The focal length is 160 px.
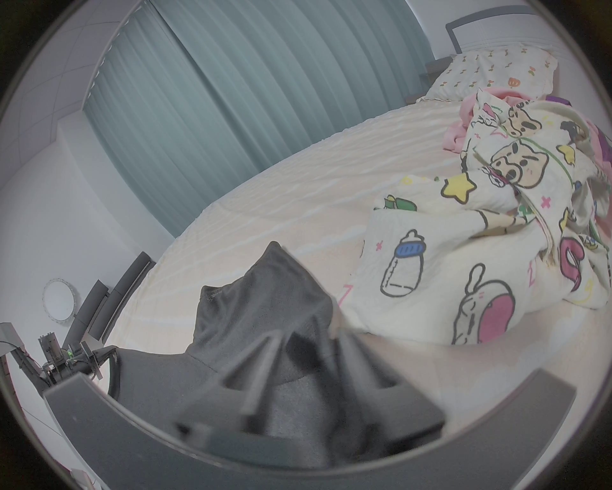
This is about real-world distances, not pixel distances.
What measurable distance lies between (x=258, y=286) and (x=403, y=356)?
5.94 inches

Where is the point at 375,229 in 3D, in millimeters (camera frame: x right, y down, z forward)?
(52, -12, 117)

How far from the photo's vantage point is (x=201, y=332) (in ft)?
0.526

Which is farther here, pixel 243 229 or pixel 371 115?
pixel 371 115

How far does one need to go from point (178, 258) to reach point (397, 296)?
2.192ft

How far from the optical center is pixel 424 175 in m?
0.178

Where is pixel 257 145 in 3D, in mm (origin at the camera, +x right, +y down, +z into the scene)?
(-385, -792, 1164)

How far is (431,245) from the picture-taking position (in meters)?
0.071

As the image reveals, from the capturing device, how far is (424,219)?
0.078 meters

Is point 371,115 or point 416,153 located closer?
point 416,153

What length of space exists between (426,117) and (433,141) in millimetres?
271

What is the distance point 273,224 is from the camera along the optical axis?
11.12 inches

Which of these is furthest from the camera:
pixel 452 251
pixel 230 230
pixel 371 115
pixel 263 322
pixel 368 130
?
pixel 371 115

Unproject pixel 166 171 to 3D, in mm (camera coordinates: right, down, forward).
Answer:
(-1482, -788, 1342)

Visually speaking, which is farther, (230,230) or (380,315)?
(230,230)

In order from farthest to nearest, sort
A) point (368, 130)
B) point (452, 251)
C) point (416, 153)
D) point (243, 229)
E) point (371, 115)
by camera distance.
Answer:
point (371, 115) → point (368, 130) → point (243, 229) → point (416, 153) → point (452, 251)

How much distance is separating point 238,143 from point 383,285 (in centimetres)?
149.3

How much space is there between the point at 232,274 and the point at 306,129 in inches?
48.08

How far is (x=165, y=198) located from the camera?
1558mm

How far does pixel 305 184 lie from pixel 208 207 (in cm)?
102.7

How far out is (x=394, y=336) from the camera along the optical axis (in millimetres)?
78

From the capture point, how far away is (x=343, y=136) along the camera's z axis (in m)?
0.632

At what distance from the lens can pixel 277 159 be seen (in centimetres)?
122.4
